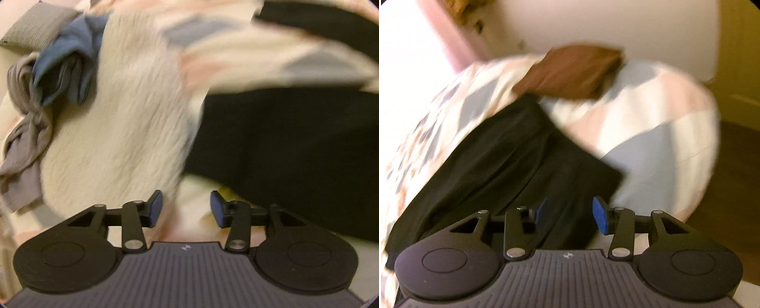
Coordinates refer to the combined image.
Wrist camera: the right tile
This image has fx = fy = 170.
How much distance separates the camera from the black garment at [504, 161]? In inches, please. roughly 11.8 inches
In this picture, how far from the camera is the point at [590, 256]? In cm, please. roughly 5.7 centimetres
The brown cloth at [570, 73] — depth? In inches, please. roughly 13.5 inches
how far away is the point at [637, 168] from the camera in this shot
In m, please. roughly 0.201 metres
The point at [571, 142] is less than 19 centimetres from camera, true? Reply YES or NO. NO
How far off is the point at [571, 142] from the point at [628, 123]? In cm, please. roughly 9.2 centimetres
